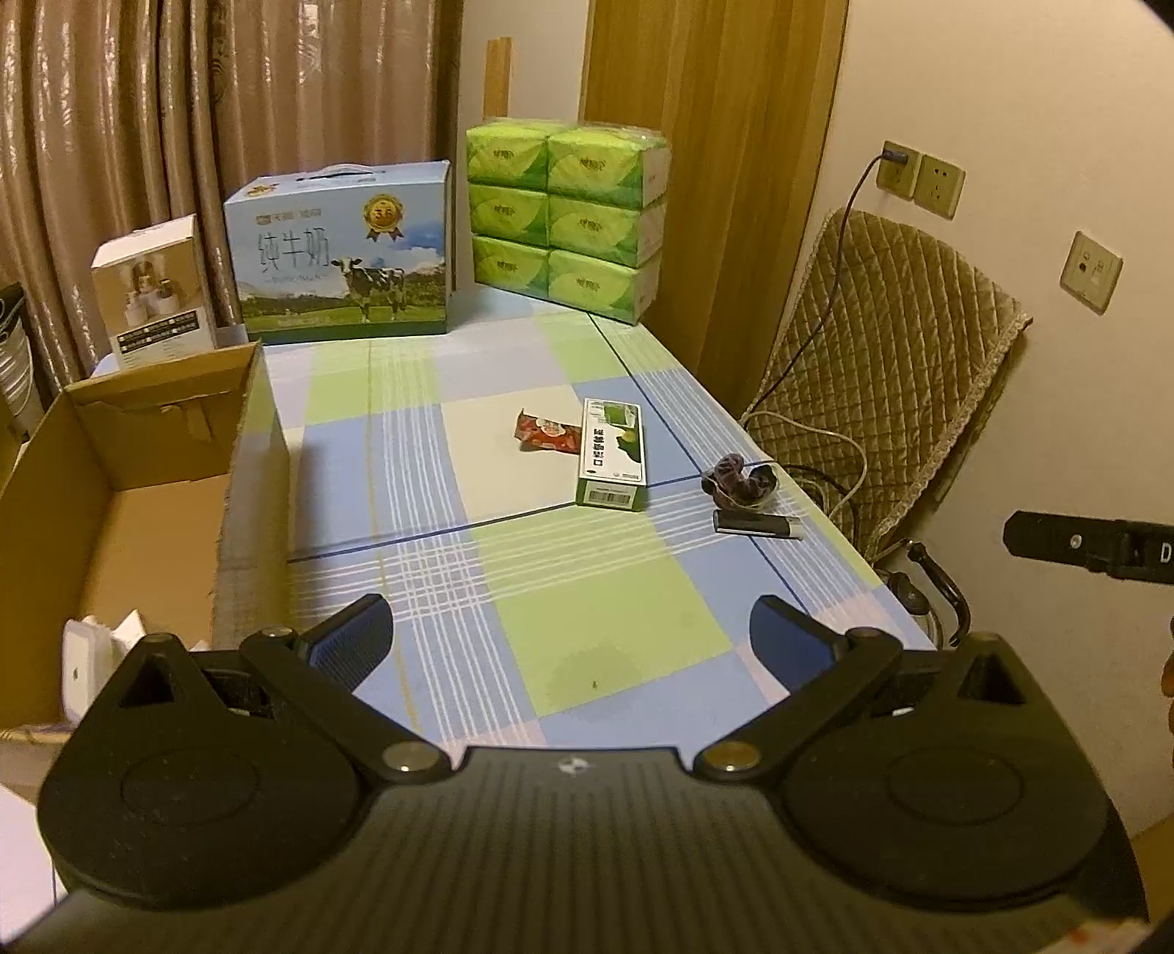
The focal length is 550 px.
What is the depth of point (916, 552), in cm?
62.8
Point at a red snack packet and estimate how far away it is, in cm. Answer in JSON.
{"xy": [536, 432], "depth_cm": 51.0}
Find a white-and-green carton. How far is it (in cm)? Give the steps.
Position in the image: (613, 478)
Edges: (580, 451), (644, 457)
Size in the image = √((644 - 580)² + (457 - 451)²) = 64 px
Physical size ≈ 5.7 cm
Distance = focal length · physical size / size in the image = 550 · 5.7 / 64 = 49.0 cm
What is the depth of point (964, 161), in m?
0.590
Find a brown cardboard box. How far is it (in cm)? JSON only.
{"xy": [148, 492], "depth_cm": 41.5}
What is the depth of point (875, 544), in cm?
81.4
